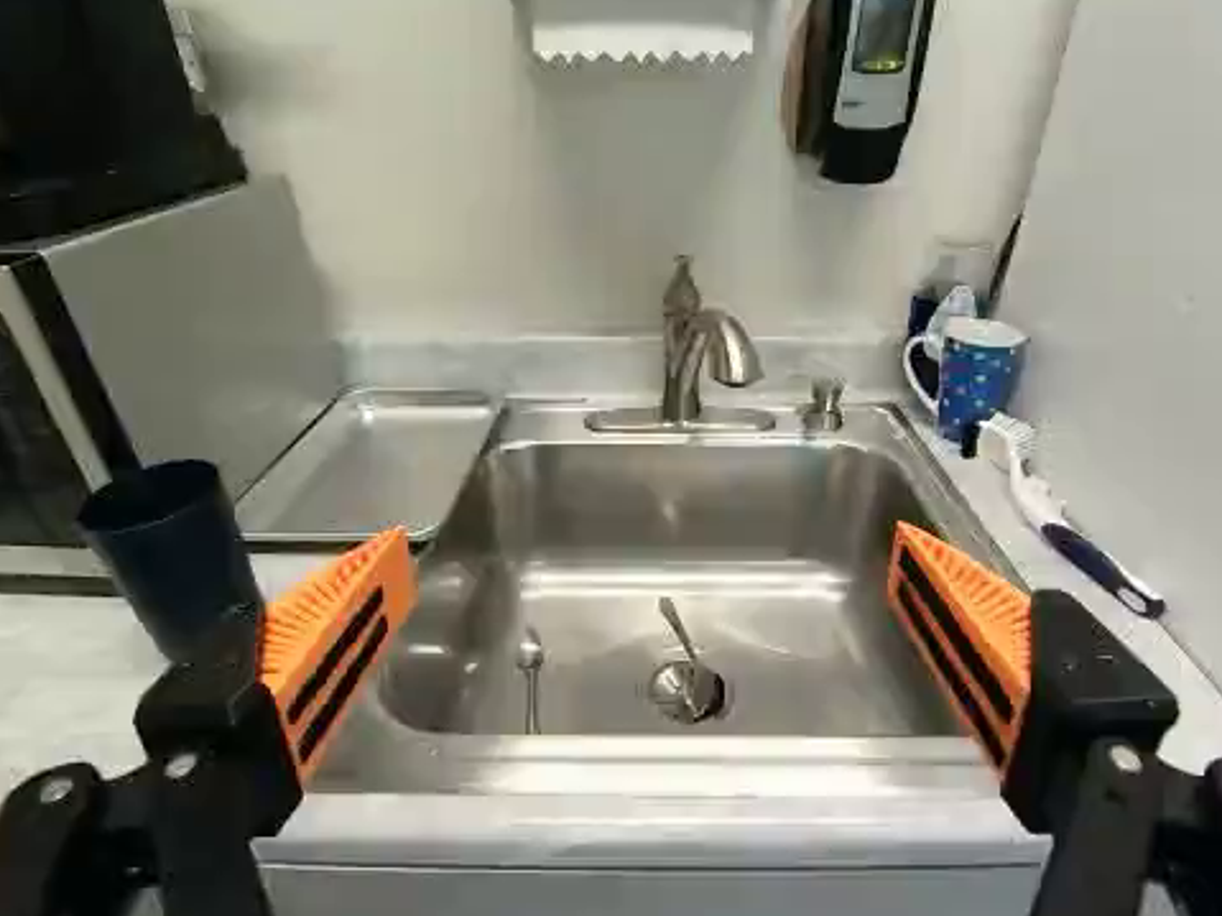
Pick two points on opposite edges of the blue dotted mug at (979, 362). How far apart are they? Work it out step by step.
Actual size ≈ 14.3 cm
Edges: (922, 398), (1023, 335)
Apparent size = √((1023 - 922)² + (398 - 335)²) = 119 px
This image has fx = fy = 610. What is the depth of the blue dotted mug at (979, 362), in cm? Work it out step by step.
Distance = focal length × actual size / apparent size = 610 × 14.3 / 119 = 73.3 cm
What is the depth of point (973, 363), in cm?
73.6
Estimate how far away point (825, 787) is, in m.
0.422
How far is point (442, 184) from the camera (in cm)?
80.6
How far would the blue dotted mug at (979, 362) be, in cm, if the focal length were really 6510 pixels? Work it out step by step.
Distance = focal length × actual size / apparent size = 6510 × 14.3 / 119 = 782.3 cm
